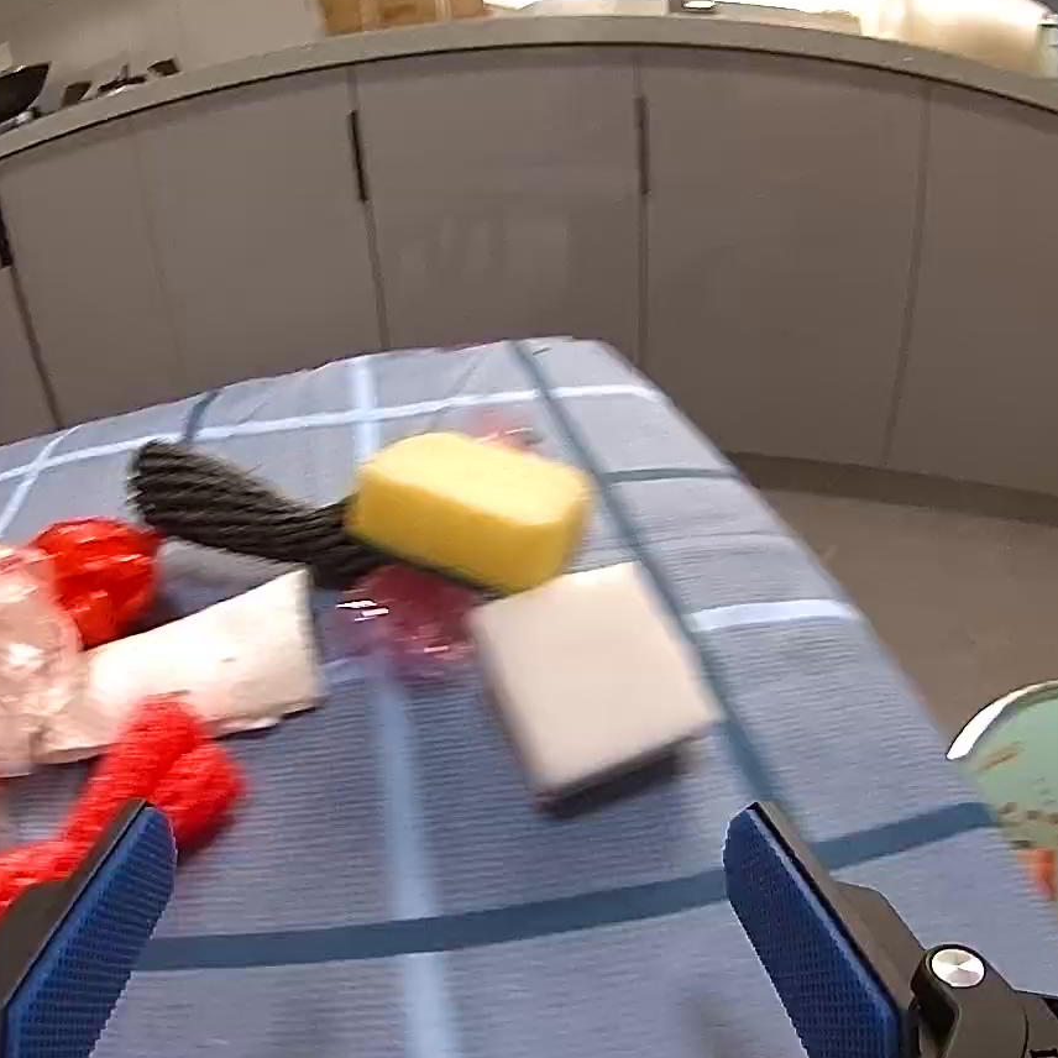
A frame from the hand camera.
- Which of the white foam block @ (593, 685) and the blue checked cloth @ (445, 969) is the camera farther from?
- The white foam block
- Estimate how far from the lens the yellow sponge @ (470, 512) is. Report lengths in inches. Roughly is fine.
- 9 in
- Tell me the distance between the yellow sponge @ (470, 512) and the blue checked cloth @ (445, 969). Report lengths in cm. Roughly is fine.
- 13 cm
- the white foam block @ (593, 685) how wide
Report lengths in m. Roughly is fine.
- 0.06 m
